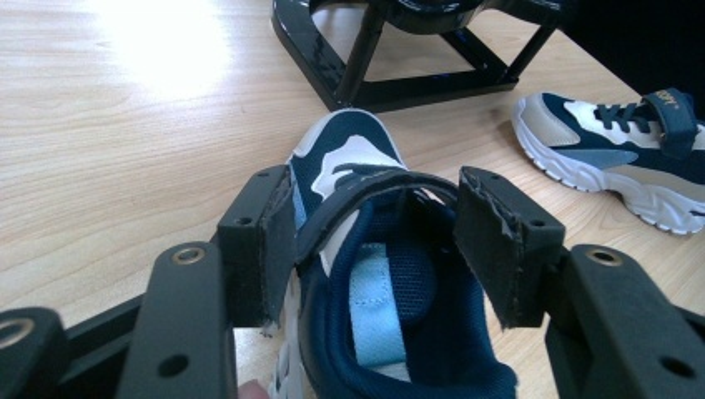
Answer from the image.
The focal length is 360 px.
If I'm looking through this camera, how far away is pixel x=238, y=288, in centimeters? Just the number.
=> 7.9
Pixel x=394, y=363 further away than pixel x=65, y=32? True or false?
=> False
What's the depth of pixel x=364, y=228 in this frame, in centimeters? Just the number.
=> 13.9
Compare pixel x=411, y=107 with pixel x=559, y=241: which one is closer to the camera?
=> pixel x=559, y=241
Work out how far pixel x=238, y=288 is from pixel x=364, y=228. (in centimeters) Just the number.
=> 6.8
